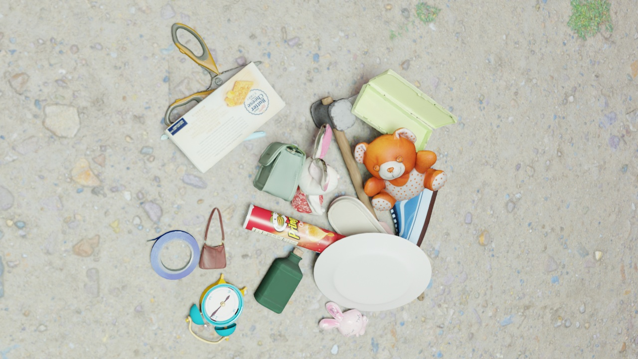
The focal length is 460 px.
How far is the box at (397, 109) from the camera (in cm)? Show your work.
Opposite edges: (363, 85), (431, 134)
Physical span parallel to the image plane: about 16.6 cm
Apparent span = sqrt((431 - 363)^2 + (134 - 85)^2) = 84 px
Depth = focal length * physical span / apparent span = 460 * 16.6 / 84 = 90.9 cm
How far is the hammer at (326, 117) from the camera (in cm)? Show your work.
Opposite edges: (317, 100), (375, 217)
Physical span parallel to the image plane: about 27.7 cm
Apparent span = sqrt((375 - 317)^2 + (217 - 100)^2) = 131 px
Depth = focal length * physical span / apparent span = 460 * 27.7 / 131 = 97.3 cm
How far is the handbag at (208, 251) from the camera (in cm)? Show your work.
Opposite edges: (213, 208), (213, 269)
Physical span parallel to the image plane: about 12.1 cm
Apparent span = 269 - 208 = 61 px
Depth = focal length * physical span / apparent span = 460 * 12.1 / 61 = 91.2 cm
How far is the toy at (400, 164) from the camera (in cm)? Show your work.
Opposite edges: (363, 188), (436, 158)
Physical span parallel to the image plane: about 15.8 cm
Apparent span = sqrt((436 - 363)^2 + (188 - 158)^2) = 79 px
Depth = focal length * physical span / apparent span = 460 * 15.8 / 79 = 92.0 cm
